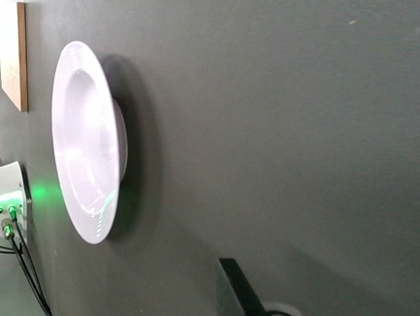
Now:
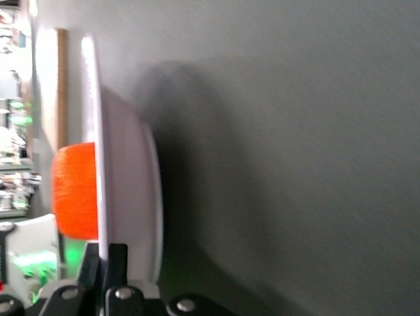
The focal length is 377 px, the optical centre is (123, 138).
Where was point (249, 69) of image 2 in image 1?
[150, 51]
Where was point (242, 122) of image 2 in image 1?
[148, 77]
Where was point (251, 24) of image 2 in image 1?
[150, 30]
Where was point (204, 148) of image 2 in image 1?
[131, 91]
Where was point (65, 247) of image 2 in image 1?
[30, 186]
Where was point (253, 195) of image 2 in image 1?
[152, 111]
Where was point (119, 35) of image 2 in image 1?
[78, 20]
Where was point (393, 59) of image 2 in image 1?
[191, 52]
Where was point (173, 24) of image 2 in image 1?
[114, 21]
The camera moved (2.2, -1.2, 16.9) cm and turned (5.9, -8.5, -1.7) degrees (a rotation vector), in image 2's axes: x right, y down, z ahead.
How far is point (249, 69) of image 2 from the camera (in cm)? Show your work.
Match in image 1: (150, 51)
Lens distortion: small
With the camera's turn undone = (150, 51) rotated by (-5.9, 8.5, 1.7) degrees = (208, 91)
Disparity in x = 208 - 249 = -41 px
Pixels from centre = 208 - 123 = 85 px
Depth = (focal length · move right - pixels from centre · move ahead) / disparity = (377 · 2.2 - 85 · 16.9) / (-41) = (829.4 - 1436.5) / (-41) = -607.1 / (-41) = 14.8 cm
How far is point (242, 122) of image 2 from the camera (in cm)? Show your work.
Match in image 1: (148, 77)
Lens distortion: small
With the camera's turn undone = (148, 77) rotated by (-5.9, 8.5, 1.7) degrees = (206, 117)
Disparity in x = 206 - 242 = -36 px
Pixels from centre = 206 - 123 = 83 px
Depth = (focal length · move right - pixels from centre · move ahead) / disparity = (377 · 2.2 - 83 · 16.9) / (-36) = (829.4 - 1402.7) / (-36) = -573.3 / (-36) = 15.9 cm
